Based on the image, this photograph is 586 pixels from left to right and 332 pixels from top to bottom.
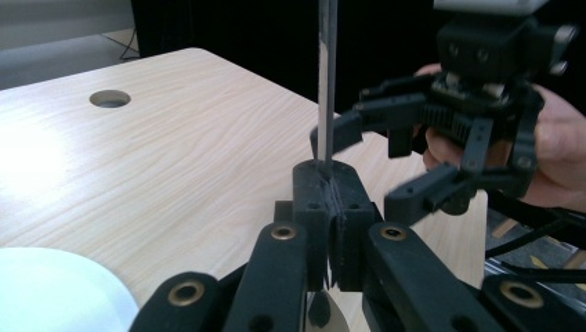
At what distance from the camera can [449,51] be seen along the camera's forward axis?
193 mm

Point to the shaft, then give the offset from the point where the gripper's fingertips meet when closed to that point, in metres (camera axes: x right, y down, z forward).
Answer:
(326, 83), offset (0.000, -0.032, -0.024)

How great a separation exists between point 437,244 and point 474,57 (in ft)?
0.783

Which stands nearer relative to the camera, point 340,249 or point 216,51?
point 340,249

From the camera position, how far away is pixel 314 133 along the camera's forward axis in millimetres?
200

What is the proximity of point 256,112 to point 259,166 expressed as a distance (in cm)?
12.8

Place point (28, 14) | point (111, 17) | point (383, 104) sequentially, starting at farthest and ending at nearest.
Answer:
point (111, 17), point (28, 14), point (383, 104)

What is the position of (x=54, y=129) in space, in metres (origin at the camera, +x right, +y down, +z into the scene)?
(-0.278, -0.043, 0.347)

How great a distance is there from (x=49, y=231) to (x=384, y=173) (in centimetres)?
38.7

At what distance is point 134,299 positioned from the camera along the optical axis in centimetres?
23.0

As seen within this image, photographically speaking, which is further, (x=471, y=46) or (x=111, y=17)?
(x=111, y=17)

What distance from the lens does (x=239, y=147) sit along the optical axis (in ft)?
1.316

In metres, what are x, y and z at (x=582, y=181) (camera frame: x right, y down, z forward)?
(0.199, 0.011, 0.205)

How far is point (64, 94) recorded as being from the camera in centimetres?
39.7

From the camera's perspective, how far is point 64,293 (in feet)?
0.696

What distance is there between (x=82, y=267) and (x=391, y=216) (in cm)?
23.2

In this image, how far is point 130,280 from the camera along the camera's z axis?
0.790 feet

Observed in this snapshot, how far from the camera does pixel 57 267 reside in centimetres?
22.4
